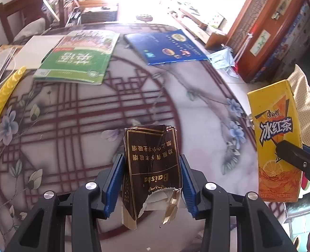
depth reading for the torn dark cigarette pack at x=151, y=164 (millimetres) = 110
distance the blue book at x=165, y=48 to the torn dark cigarette pack at x=151, y=164 (millimetres) = 413
estimated depth of the blue book at x=165, y=48 (millimetres) = 416
excess range of point x=75, y=18 relative to the green book at x=77, y=60 (millimetres) = 606
point x=250, y=24 camera depth (millimetres) = 1483
extra camera distance the table at x=198, y=115 compared to point x=135, y=195 (millimetres) = 218
dist the green book at x=77, y=60 to the table at x=198, y=115 (millimetres) = 318
more remote of point x=130, y=21 and point x=144, y=127 = point x=130, y=21
